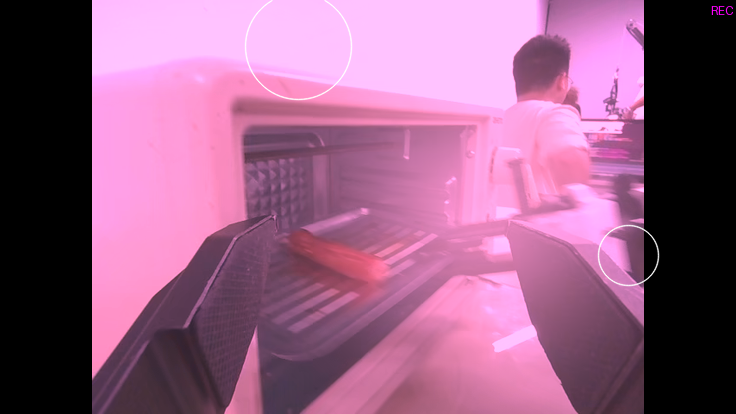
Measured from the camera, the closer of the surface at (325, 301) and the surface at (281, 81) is the surface at (281, 81).
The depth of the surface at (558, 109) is thirty-seven inches.
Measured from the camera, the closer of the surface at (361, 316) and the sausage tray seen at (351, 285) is the surface at (361, 316).
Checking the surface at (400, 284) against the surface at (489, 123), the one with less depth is the surface at (400, 284).
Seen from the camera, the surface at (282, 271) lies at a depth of twelve inches.
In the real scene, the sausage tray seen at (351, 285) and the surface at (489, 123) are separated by eight inches, point to point.
